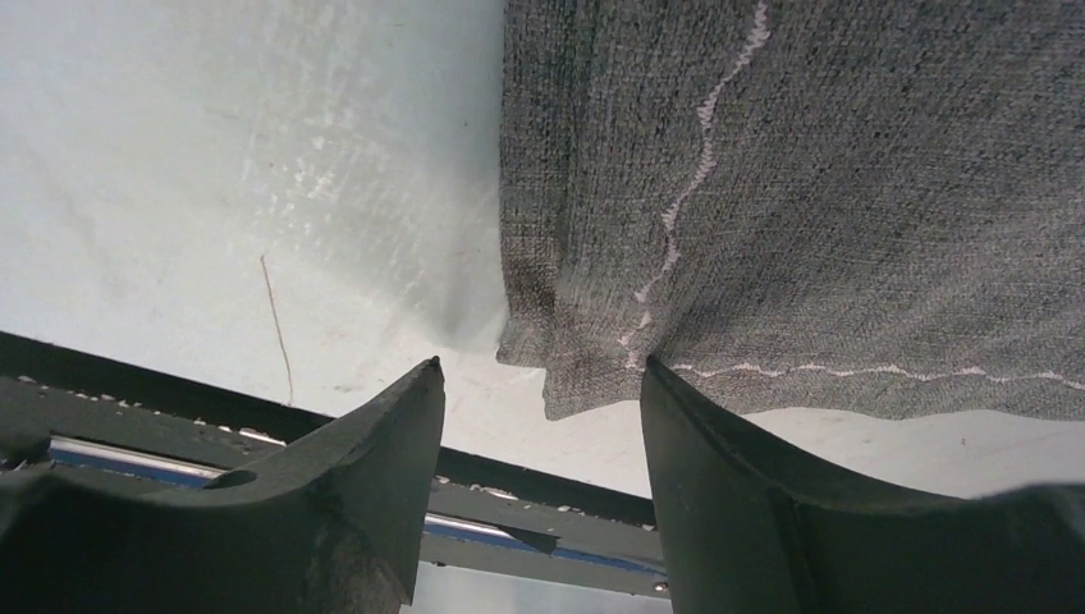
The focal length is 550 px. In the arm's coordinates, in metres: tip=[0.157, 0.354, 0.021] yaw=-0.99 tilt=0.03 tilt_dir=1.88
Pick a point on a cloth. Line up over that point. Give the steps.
Cloth: pixel (792, 166)
Spot straight below the gripper: (541, 367)
Gap right in the picture ~ 0.046 m
Gap up in the picture ~ 0.065 m
Picture right, in the arm's axes = (cos(yaw), sin(yaw)) = (cos(-0.99), sin(-0.99)) = (0.549, -0.836)
Picture up, in the arm's axes = (-sin(yaw), cos(yaw)) = (0.836, 0.549)
Move = gap right * picture right + gap up * picture up = 0.046 * (0.549, -0.836) + 0.065 * (0.836, 0.549) = (0.080, -0.003) m
Goal = tip + move = (0.157, 0.354) + (0.080, -0.003) = (0.237, 0.351) m
Length of the move = sqrt(0.080**2 + (-0.003)**2) = 0.080 m
Lined up to begin with (within 0.02 m)? 0.080 >= 0.02, so no
